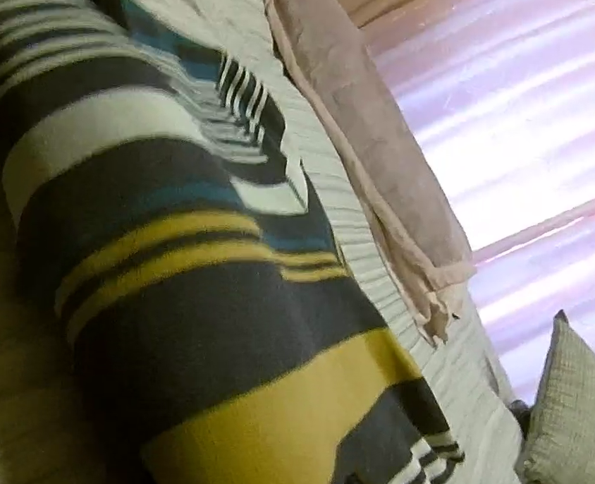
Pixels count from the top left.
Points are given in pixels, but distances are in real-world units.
1. Between the spot at (237, 454) and the spot at (530, 73), what's the distance?
2.19 m
2. Please tell me the depth of the spot at (159, 437) as seen from the camera.
0.10 m
3. Please report the distance between the lens and the spot at (530, 73).
1.92 m
4. The spot at (444, 122) or the spot at (237, 454), farther from camera?
The spot at (444, 122)
